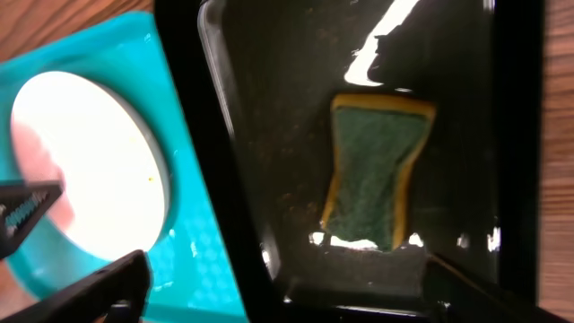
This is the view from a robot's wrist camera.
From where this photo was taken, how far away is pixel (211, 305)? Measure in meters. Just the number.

0.308

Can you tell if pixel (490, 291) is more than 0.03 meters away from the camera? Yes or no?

Yes

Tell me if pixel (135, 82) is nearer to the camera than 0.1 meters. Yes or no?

No

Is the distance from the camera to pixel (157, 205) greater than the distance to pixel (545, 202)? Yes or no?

Yes

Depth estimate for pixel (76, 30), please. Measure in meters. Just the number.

0.250

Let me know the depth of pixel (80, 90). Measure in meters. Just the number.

0.259

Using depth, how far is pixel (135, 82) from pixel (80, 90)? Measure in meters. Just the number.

0.061

